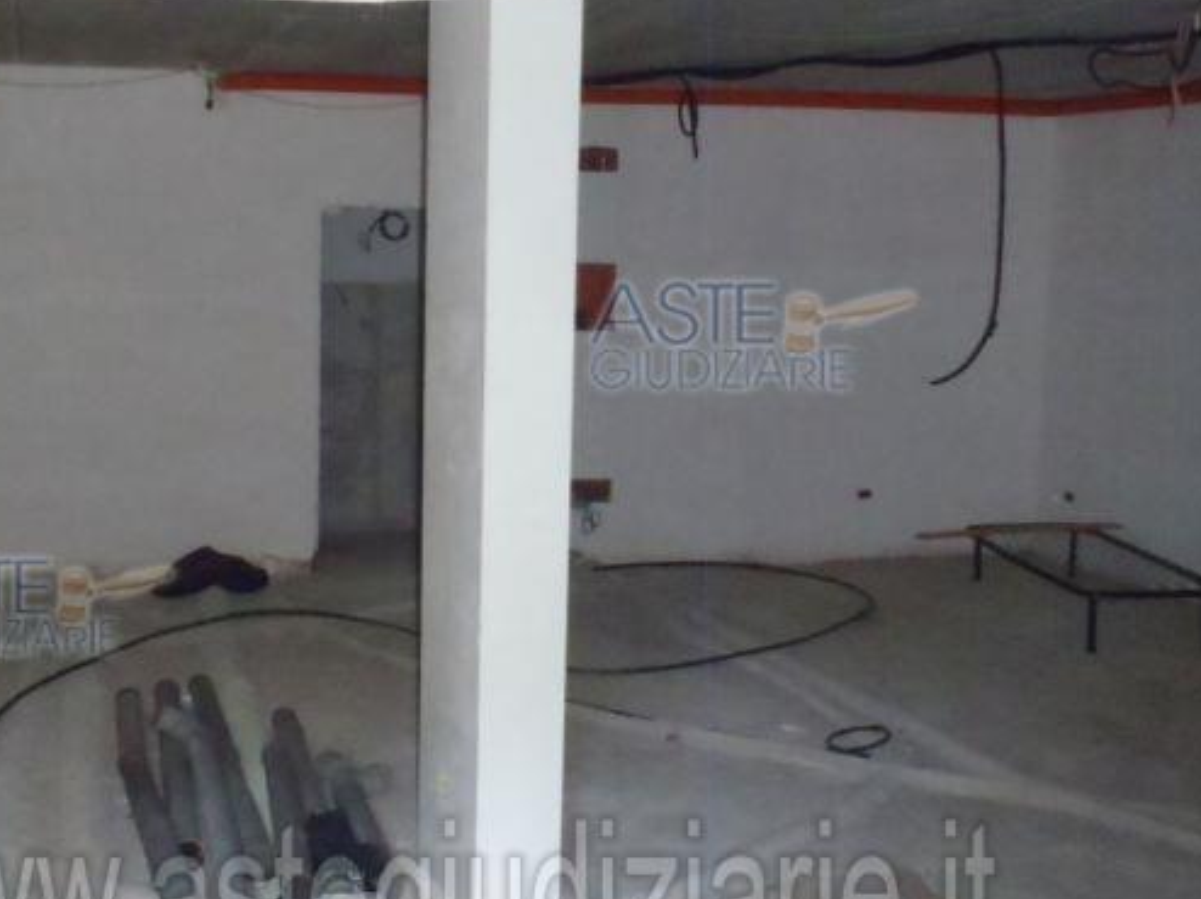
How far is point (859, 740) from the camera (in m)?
5.756
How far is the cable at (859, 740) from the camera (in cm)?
577.1
